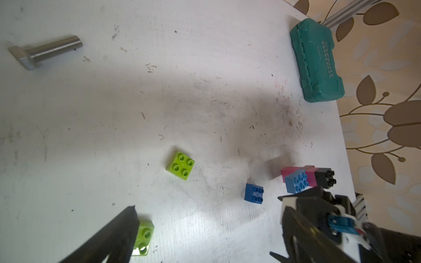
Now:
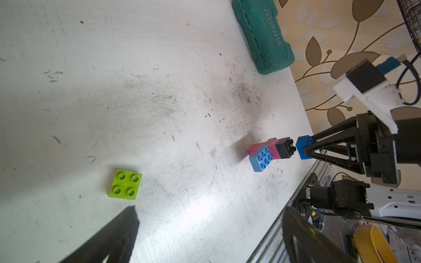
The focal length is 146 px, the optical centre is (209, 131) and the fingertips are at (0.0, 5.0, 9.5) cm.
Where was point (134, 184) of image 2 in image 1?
[188, 167]
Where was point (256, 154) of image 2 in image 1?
[293, 175]
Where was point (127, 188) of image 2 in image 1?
[183, 168]
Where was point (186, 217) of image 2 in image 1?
[218, 213]
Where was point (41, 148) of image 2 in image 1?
[133, 119]
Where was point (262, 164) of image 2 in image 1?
[297, 187]
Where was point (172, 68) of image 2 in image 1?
[230, 79]
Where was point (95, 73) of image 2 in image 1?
[176, 71]
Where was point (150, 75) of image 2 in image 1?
[213, 81]
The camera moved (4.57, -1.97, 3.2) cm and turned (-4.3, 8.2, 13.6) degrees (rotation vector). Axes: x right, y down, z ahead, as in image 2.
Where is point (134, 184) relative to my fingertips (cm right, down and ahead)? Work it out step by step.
In image 1: (188, 167)
Lens distortion: small
With the camera's turn undone = (188, 167) rotated by (4.3, -8.2, -13.6) degrees = (175, 163)
Disparity in x = 175 - 134 = 41 px
Pixels from centre = 175 - 209 = -34 px
Depth = (focal length * move right - pixels from centre * move ahead) / disparity = (146 * 4.57 - (-34) * 3.2) / 41 = (667.22 - (-108.8)) / 41 = 776.02 / 41 = 18.9 cm
Right of the camera: about -9.8 cm
Down from the camera: about 6.4 cm
Offset = (right, down, depth) - fingertips = (-9.8, 6.4, 18.9) - (0.0, 5.0, 9.5) = (-9.8, 1.4, 9.4) cm
Between the fingers? no
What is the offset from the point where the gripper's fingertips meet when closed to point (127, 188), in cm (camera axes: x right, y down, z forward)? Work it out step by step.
In image 1: (183, 168)
Lens distortion: small
With the camera's turn undone = (183, 168) rotated by (4.3, -8.2, -13.6) degrees = (170, 165)
Disparity in x = 170 - 127 = 43 px
Pixels from centre = 170 - 209 = -39 px
Depth = (focal length * move right - pixels from centre * move ahead) / disparity = (146 * 4.57 - (-39) * 3.2) / 43 = (667.22 - (-124.8)) / 43 = 792.02 / 43 = 18.4 cm
Right of the camera: about -10.3 cm
Down from the camera: about 6.7 cm
Offset = (right, down, depth) - fingertips = (-10.3, 6.7, 18.4) - (0.0, 5.0, 9.5) = (-10.3, 1.7, 8.9) cm
Between the fingers? no
